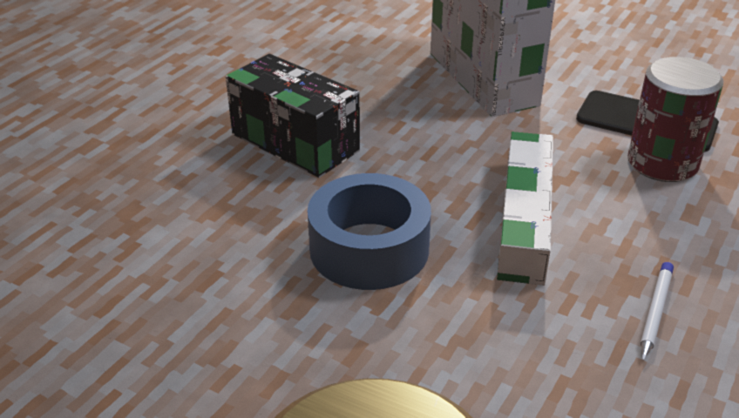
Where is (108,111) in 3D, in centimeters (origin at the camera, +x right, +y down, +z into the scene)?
(-30.5, -11.5, 101.0)

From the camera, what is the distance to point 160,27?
3.884ft

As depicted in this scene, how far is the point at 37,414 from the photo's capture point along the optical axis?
2.161 ft

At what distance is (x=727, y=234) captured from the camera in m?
0.83

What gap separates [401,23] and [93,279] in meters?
0.60

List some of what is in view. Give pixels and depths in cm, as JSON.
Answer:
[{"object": "pen", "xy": [656, 308], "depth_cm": 73.3}]

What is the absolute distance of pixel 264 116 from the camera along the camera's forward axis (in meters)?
0.91

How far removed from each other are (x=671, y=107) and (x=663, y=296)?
20.3 centimetres

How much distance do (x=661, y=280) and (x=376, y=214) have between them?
0.879 feet

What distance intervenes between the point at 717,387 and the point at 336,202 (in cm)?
36.1

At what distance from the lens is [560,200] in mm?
871

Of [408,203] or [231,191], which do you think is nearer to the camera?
[408,203]

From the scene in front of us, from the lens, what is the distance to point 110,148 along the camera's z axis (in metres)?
0.95

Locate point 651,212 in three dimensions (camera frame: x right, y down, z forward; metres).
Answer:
(0.279, 0.003, 0.856)

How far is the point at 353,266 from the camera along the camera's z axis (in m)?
0.75

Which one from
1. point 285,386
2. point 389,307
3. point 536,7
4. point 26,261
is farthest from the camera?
point 536,7

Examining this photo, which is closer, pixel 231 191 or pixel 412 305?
pixel 412 305

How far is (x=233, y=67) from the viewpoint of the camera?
1093mm
